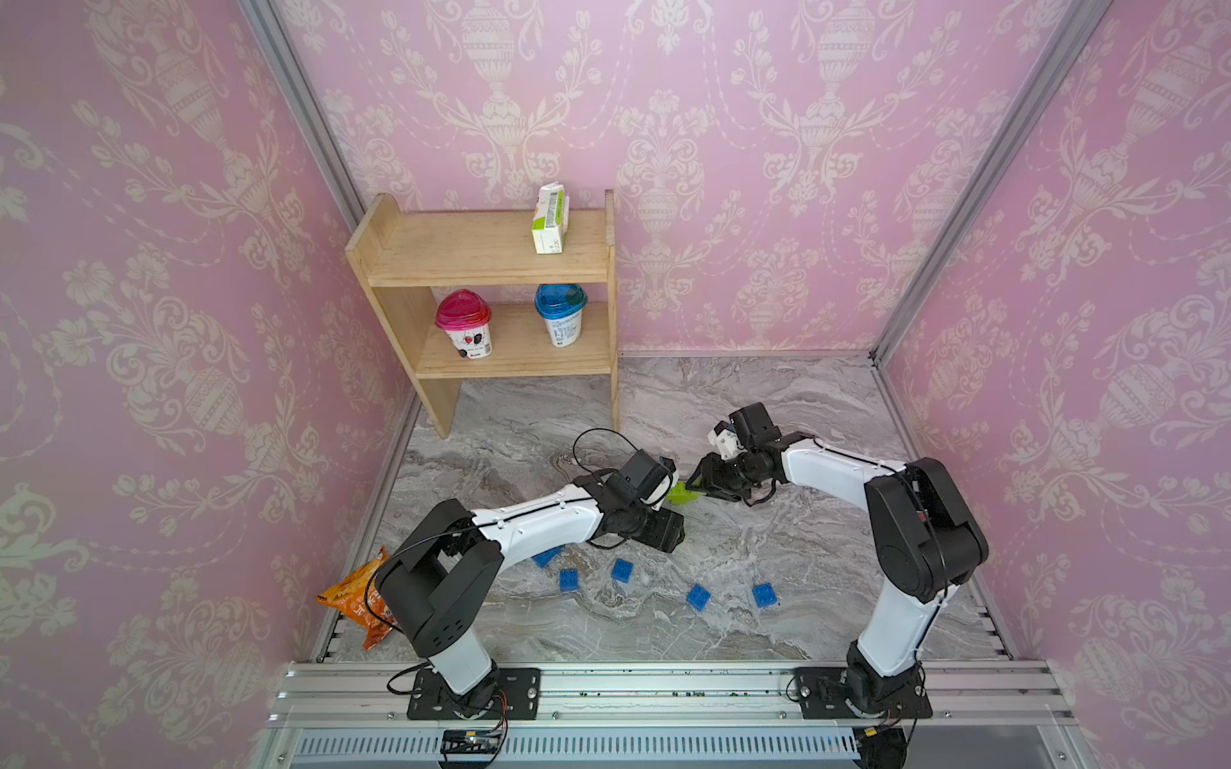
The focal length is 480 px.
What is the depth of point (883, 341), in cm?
121.5
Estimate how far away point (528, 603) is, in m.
0.84
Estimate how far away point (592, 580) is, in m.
0.87
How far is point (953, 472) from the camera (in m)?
1.00
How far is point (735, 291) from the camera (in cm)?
111.0
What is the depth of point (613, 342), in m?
0.85
